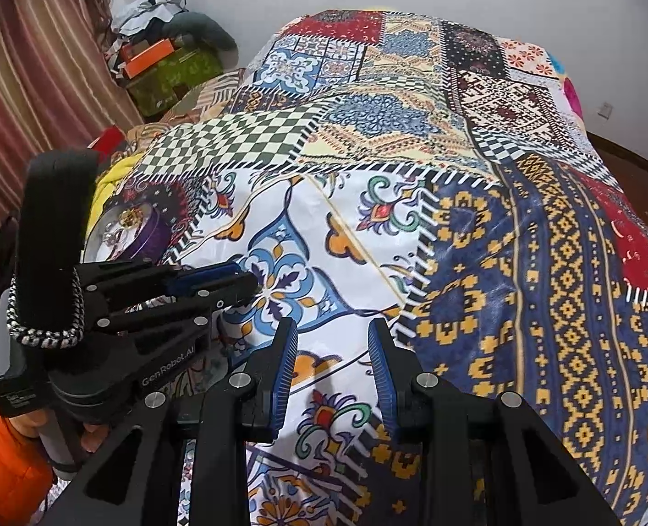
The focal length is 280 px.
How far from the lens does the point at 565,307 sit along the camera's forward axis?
0.110 metres

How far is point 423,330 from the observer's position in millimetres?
143

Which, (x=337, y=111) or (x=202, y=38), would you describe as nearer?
(x=337, y=111)

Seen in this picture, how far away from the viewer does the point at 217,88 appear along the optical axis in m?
0.884

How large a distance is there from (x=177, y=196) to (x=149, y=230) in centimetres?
7.4

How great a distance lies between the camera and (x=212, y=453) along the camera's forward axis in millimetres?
51

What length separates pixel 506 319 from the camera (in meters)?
0.116

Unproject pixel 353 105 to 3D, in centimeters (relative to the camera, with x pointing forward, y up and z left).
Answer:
(28.8, 18.0, -3.3)

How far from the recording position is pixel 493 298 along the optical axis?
12.6cm

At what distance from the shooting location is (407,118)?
0.910 ft

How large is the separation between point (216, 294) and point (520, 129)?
465mm

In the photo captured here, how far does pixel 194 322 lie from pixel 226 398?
0.226ft

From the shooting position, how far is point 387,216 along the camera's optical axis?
19.1cm

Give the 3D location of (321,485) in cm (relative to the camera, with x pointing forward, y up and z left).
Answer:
(10.4, -10.6, 0.2)

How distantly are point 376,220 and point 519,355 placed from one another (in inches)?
5.04

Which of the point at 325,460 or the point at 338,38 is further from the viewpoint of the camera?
the point at 338,38

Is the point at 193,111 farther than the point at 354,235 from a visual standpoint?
Yes

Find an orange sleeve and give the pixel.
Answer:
(3, 458)

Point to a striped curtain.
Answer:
(31, 69)
